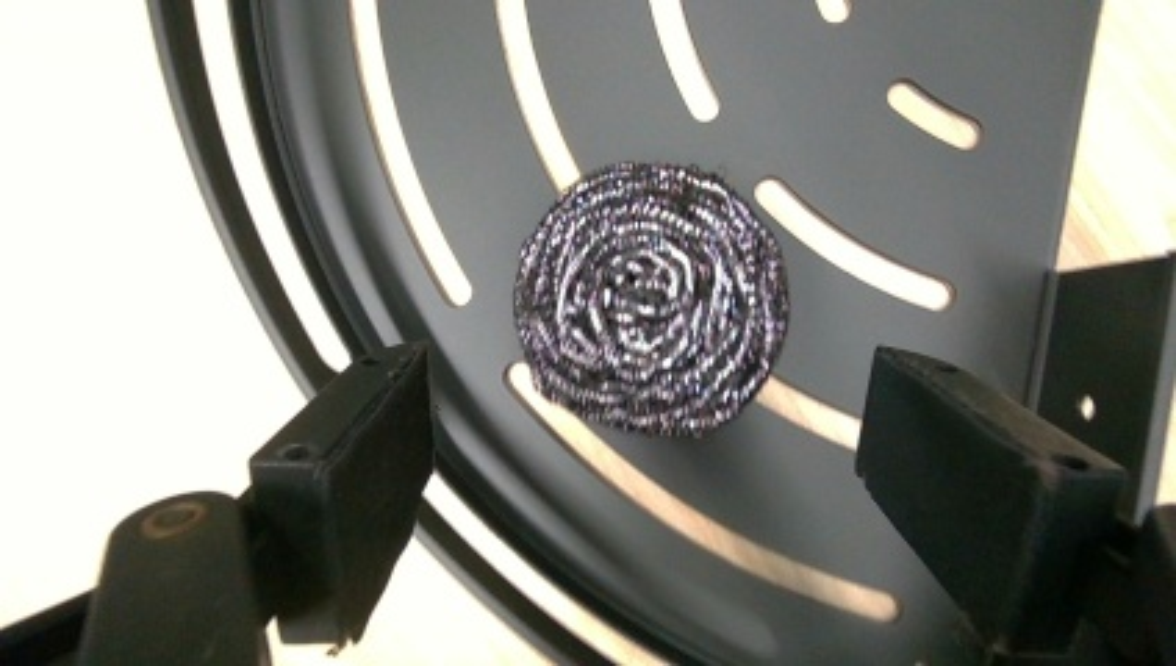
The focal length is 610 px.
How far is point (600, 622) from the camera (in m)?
0.162
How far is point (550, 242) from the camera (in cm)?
12.5
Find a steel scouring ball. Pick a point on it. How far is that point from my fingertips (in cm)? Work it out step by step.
Where the fingertips would meet: at (634, 367), depth ≈ 11.2 cm
Steel scouring ball: at (653, 298), depth ≈ 12.1 cm
Forward = object depth − fingertip depth = 12.1 − 11.2 = 0.9 cm
Right of the fingertips ≈ 0.4 cm
Down from the fingertips ≈ -1.3 cm
Total distance = √(forward² + right² + down²) = √(0.9² + 0.4² + (-1.3)²) = 1.6 cm
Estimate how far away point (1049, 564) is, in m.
0.064
